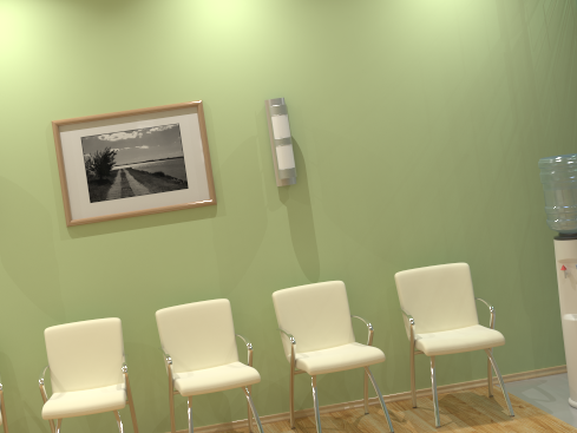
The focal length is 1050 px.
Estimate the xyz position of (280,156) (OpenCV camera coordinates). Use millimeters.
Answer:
(-56, -394, 6855)

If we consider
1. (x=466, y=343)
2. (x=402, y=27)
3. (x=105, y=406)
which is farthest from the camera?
(x=402, y=27)

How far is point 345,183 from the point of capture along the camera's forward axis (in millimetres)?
7085

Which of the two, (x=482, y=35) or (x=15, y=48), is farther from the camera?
(x=482, y=35)

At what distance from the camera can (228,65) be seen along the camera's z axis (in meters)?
6.89

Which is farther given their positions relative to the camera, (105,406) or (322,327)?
(322,327)

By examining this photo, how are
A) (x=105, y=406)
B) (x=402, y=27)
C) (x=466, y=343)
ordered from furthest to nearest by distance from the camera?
1. (x=402, y=27)
2. (x=466, y=343)
3. (x=105, y=406)

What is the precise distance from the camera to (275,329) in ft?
23.1

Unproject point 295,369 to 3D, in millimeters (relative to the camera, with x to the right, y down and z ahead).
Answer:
(40, 1015, 7075)

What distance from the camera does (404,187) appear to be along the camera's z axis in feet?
23.5

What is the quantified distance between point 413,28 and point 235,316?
7.47ft

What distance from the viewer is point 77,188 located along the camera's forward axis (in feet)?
22.1

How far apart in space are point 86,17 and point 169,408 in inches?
103

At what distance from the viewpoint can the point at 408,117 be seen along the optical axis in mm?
7146

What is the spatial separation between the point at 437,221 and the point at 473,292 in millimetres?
545

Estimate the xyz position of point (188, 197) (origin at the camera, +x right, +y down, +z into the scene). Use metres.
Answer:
(-0.66, -0.12, 6.88)

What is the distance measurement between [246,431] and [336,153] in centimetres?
192

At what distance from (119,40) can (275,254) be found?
1.75m

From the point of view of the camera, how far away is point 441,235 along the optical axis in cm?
723

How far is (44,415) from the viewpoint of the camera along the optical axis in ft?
19.7

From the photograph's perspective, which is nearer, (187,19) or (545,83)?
(187,19)

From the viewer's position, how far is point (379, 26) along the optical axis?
7.08 meters

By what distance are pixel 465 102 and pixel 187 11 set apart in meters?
1.99
